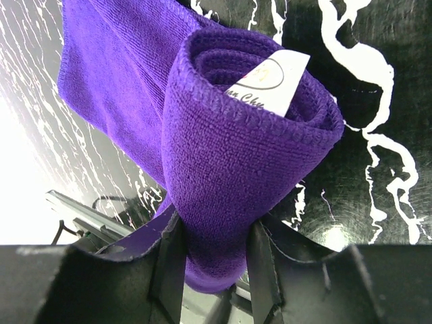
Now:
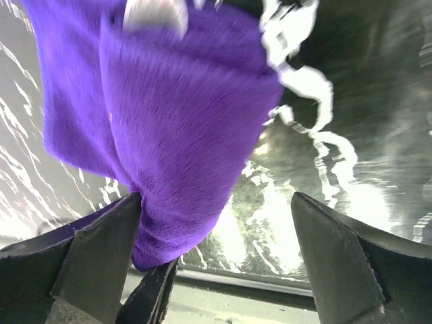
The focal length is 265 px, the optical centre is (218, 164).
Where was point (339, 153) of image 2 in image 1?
[400, 166]
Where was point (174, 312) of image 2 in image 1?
[189, 310]
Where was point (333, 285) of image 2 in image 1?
on the gripper
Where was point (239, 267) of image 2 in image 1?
hidden
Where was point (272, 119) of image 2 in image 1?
hidden
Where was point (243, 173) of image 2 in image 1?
hidden
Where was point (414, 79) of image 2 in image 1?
out of view
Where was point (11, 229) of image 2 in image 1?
[70, 190]
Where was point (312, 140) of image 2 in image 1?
[366, 141]
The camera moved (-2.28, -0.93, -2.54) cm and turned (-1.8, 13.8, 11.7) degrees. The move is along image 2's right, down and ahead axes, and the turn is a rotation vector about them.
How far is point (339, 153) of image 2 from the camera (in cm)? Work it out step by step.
In image 1: (400, 166)
Lens distortion: small
Without the rotation = (400, 166) rotated by (1.8, -13.8, -11.7) degrees = (315, 131)
Parallax in x = 315 − 339 = -24 px
Pixels from centre = 315 − 218 = 97 px
Depth = (focal length × move right − pixels from centre × move ahead) ÷ parallax = (265 × (-2.28) − 97 × (-2.54)) ÷ (-24) = (-604.2 − (-246.38)) ÷ (-24) = -357.82 ÷ (-24) = 14.9 cm
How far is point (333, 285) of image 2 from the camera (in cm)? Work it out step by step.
In image 1: it moves with the camera, so can't triangulate
Depth by eye ≈ 9.7 cm
